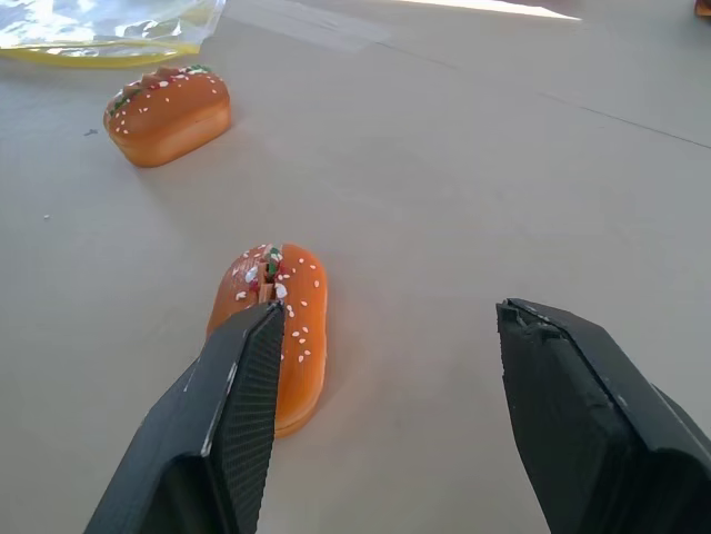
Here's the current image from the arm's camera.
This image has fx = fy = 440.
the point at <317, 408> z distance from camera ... 161 millimetres
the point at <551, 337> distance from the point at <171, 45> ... 409 millimetres
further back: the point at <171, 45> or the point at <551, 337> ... the point at <171, 45>
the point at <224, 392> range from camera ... 64 millimetres
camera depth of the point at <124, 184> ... 266 millimetres
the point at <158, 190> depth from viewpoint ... 259 millimetres
